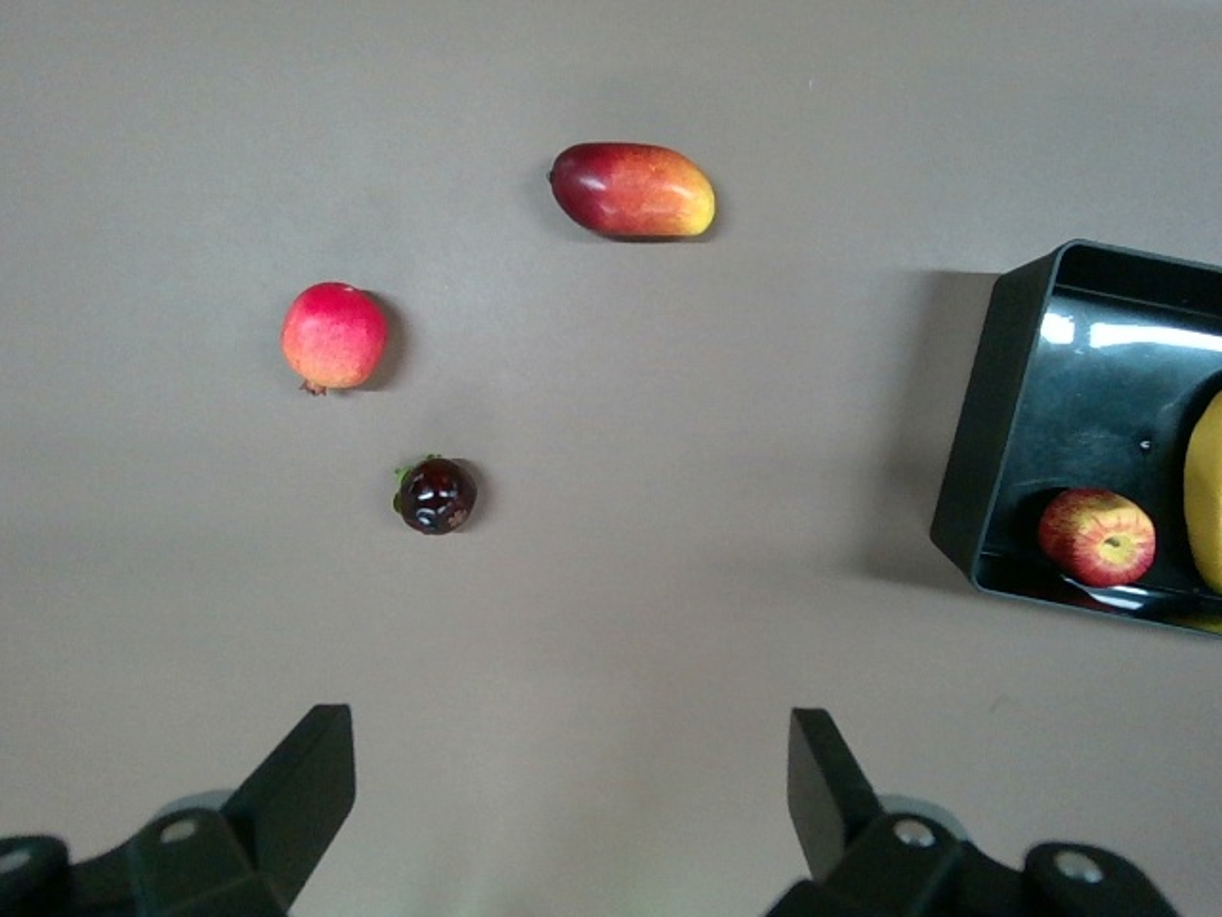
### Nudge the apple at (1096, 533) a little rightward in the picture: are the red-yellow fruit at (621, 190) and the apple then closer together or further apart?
Further apart

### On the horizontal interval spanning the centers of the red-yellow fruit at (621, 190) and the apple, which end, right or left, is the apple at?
Right

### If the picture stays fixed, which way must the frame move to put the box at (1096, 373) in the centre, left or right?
Right

